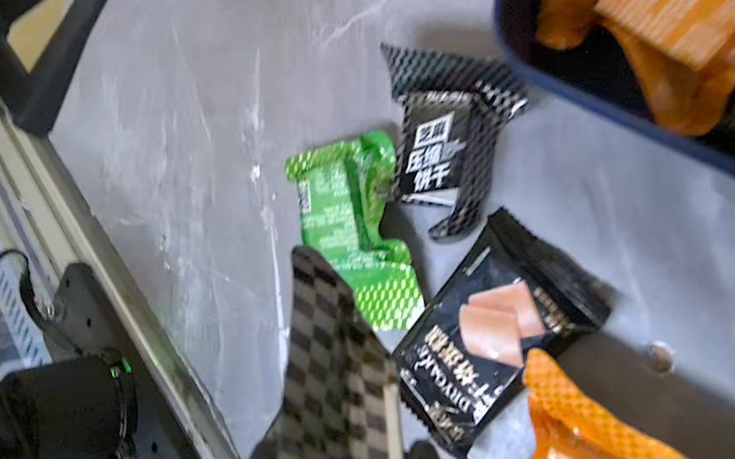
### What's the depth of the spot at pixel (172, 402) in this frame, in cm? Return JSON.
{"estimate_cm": 35.7}

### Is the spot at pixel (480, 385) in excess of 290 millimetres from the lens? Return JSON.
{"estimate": false}

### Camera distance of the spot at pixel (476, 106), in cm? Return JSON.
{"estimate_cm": 22.7}

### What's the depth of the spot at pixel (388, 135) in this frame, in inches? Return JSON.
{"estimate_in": 10.5}

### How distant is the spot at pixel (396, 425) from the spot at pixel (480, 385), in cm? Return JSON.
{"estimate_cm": 13.8}

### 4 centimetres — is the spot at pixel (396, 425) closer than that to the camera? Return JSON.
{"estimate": false}

